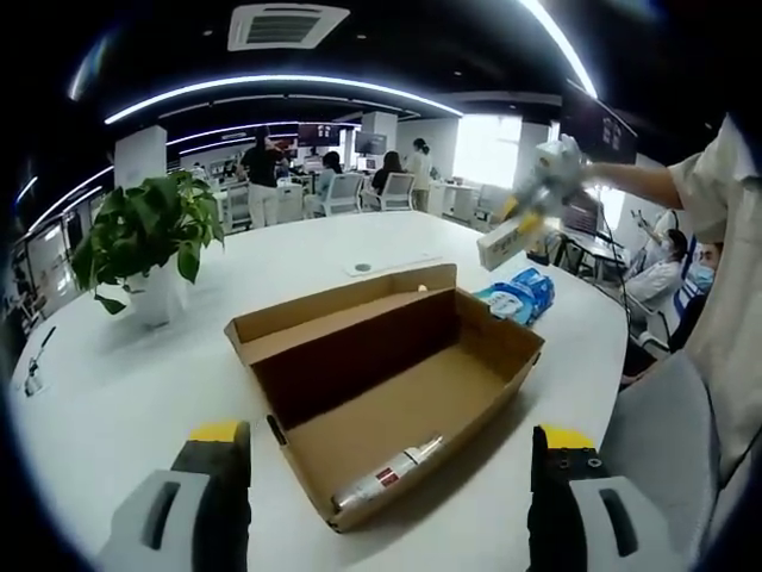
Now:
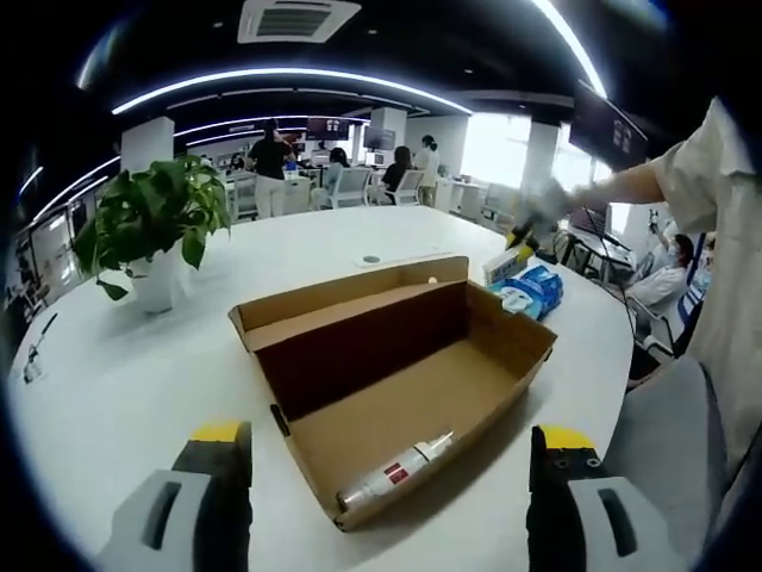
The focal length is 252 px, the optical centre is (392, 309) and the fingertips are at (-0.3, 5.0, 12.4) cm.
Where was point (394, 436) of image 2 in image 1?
[386, 441]
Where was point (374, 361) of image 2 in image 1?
[366, 370]
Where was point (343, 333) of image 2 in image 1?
[336, 343]
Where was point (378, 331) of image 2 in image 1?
[368, 342]
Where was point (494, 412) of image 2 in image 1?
[482, 417]
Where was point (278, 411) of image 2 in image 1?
[274, 422]
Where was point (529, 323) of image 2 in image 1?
[517, 328]
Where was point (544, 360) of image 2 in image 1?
[533, 364]
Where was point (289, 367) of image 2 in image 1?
[285, 378]
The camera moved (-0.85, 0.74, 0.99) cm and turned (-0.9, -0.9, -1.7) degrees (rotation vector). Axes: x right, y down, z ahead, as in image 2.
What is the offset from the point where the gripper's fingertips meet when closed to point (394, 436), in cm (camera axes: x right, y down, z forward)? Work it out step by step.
Same point in image 1: (386, 441)
Lens distortion: small
Corrected for the turn = (386, 441) rotated by (0.9, 0.9, 1.7) degrees = (386, 436)
Parallax in x = 386 − 394 = -8 px, too small to triangulate
Depth ≈ 23.0 cm
Right of the camera ≈ 0.2 cm
Down from the camera ≈ 12.7 cm
From the fingertips = (right, down, depth) − fingertips = (0.2, 12.7, 23.0) − (-0.3, 5.0, 12.4) = (0.5, 7.7, 10.6) cm
Would closing now pinch that exact spot? no
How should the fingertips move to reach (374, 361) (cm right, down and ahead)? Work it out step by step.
Same point in image 1: (366, 370)
Lens distortion: small
Corrected for the turn = (366, 370) rotated by (0.9, 0.9, 1.7) degrees = (368, 365)
Parallax in x = 368 − 374 = -6 px, too small to triangulate
Depth ≈ 29.1 cm
Right of the camera ≈ -2.1 cm
Down from the camera ≈ 6.2 cm
From the fingertips = (right, down, depth) − fingertips = (-2.1, 6.2, 29.1) − (-0.3, 5.0, 12.4) = (-1.8, 1.2, 16.7) cm
Would closing now pinch that exact spot? no
